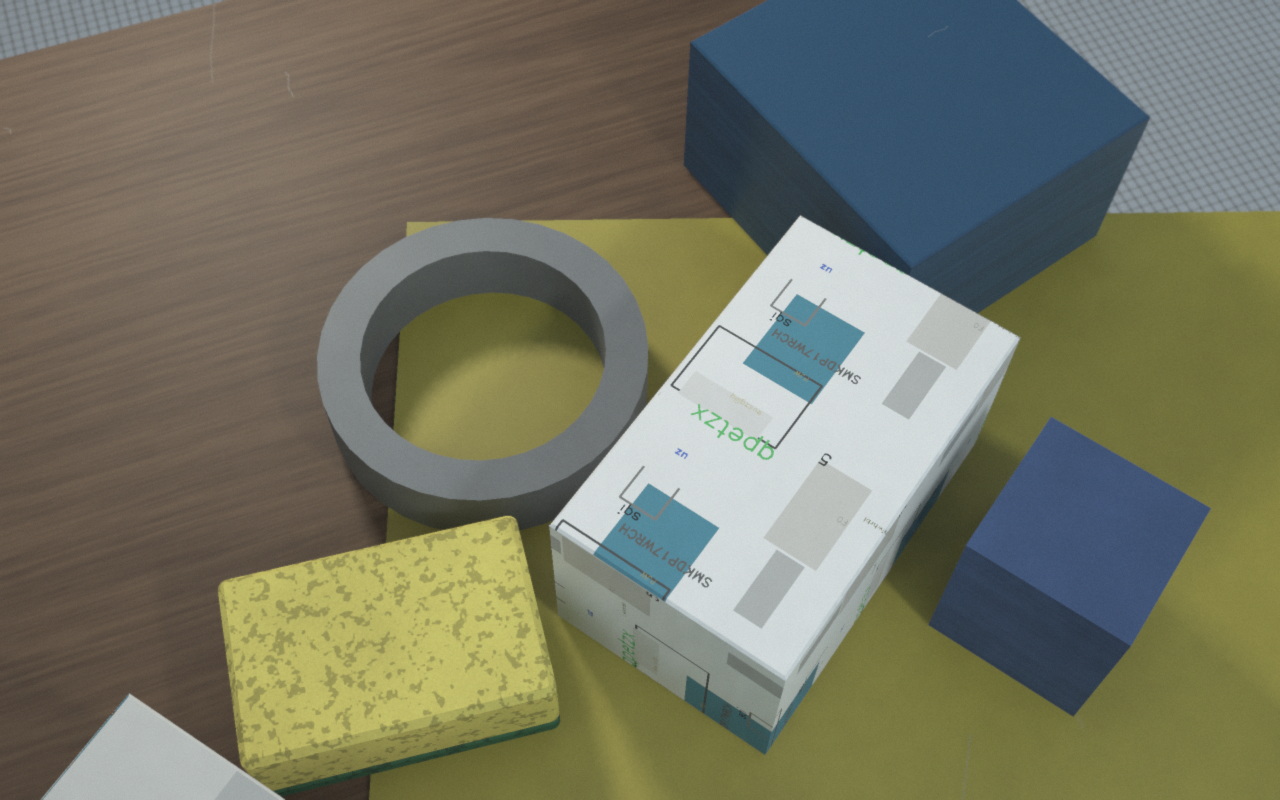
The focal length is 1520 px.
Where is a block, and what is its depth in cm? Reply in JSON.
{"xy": [1067, 566], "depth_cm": 39.9}
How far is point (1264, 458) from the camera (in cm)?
48.1
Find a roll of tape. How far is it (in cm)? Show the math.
Pixel: (457, 274)
Opposite edges: (374, 496), (579, 242)
Apparent span = √((579 - 374)² + (496 - 242)²) = 326 px
Physical span ≈ 10.5 cm
Depth = focal length × physical span / apparent span = 1520 × 10.5 / 326 = 49.0 cm
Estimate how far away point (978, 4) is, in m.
0.490
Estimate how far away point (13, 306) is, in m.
0.507
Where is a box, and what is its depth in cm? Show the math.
Pixel: (777, 479)
Opposite edges: (638, 669), (904, 273)
Apparent span = √((904 - 638)² + (669 - 273)²) = 477 px
Physical span ≈ 13.7 cm
Depth = focal length × physical span / apparent span = 1520 × 13.7 / 477 = 43.7 cm
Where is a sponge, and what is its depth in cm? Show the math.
Pixel: (386, 657)
Opposite edges: (231, 693), (540, 622)
Apparent span = √((540 - 231)² + (693 - 622)²) = 317 px
Physical span ≈ 8.5 cm
Depth = focal length × physical span / apparent span = 1520 × 8.5 / 317 = 40.8 cm
